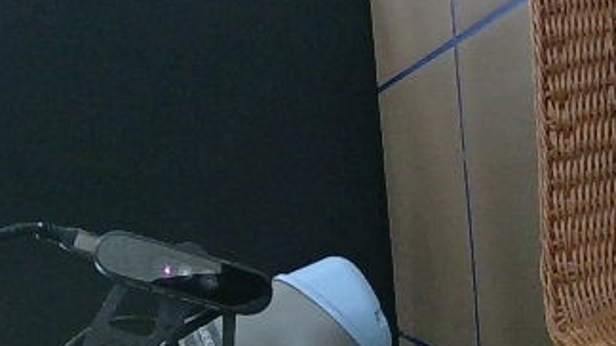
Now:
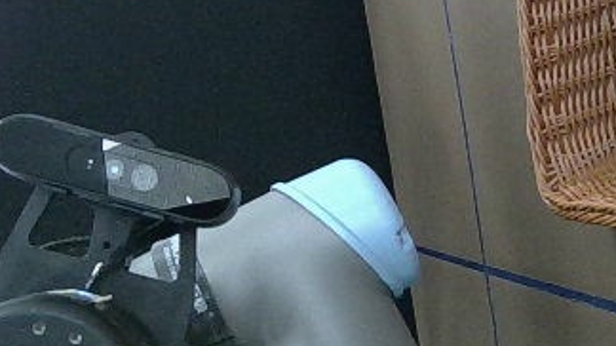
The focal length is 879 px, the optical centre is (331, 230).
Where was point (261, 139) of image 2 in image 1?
[269, 222]
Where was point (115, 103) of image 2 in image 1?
[129, 177]
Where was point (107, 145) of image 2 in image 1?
moved
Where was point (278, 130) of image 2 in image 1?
[286, 215]
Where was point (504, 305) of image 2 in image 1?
out of view
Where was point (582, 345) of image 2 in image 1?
out of view
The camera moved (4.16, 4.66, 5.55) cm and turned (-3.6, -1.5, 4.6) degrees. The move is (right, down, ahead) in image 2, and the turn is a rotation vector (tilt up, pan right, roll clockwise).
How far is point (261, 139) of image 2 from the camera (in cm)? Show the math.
Match in image 1: (269, 222)
Lens distortion: small
Corrected for the turn = (269, 222) rotated by (3.6, 1.5, -4.6) degrees = (289, 171)
Parallax in y = 171 - 139 = 32 px
Pixels from centre = 171 - 230 = -59 px
Depth = (focal length * move down - pixels from centre * move ahead) / parallax = (879 * 4.66 - (-59) * 5.55) / 32 = (4096.14 - (-327.45)) / 32 = 4423.59 / 32 = 138.2 cm
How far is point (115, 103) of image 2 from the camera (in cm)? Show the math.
Match in image 1: (129, 177)
Lens distortion: small
Corrected for the turn = (129, 177) rotated by (3.6, 1.5, -4.6) degrees = (146, 137)
Parallax in y = 137 - 103 = 34 px
Pixels from centre = 137 - 230 = -93 px
Depth = (focal length * move down - pixels from centre * move ahead) / parallax = (879 * 4.66 - (-93) * 5.55) / 34 = (4096.14 - (-516.15)) / 34 = 4612.29 / 34 = 135.7 cm
